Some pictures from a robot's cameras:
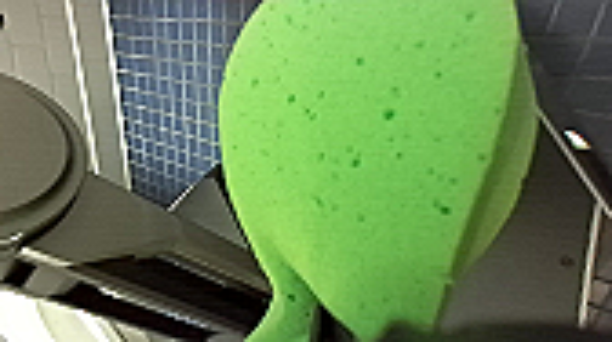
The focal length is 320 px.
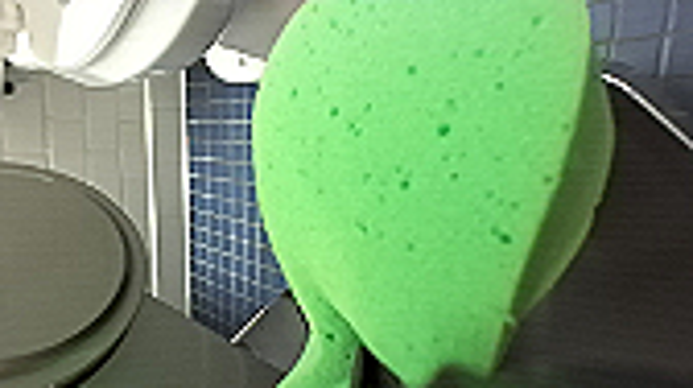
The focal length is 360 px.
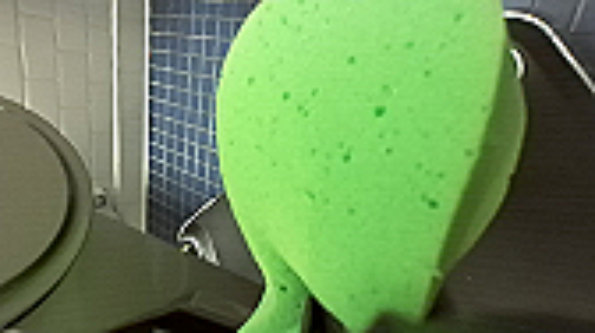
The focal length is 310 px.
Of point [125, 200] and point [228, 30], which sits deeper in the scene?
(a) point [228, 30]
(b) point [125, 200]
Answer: (b)
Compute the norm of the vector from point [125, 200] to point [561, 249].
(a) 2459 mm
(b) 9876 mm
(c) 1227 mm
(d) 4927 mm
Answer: (c)
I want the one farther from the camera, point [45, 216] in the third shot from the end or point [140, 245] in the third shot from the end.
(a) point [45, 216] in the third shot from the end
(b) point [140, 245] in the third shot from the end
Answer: (b)
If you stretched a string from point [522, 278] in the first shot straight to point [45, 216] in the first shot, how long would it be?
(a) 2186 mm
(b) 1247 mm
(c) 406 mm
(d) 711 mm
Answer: (c)
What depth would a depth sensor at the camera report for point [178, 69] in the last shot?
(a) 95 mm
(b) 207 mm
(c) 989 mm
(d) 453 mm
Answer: (c)
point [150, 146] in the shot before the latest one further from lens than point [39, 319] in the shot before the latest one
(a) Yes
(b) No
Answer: (a)
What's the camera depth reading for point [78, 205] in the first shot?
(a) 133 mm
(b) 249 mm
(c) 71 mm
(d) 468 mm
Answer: (b)
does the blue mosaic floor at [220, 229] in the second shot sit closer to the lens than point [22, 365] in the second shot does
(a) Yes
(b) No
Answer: (b)
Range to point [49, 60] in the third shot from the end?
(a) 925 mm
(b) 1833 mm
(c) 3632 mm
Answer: (a)
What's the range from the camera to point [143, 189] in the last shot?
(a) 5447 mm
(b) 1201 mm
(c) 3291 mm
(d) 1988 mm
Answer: (b)
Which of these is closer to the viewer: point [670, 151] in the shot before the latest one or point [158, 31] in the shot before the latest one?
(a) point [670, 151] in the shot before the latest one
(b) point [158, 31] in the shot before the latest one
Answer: (a)
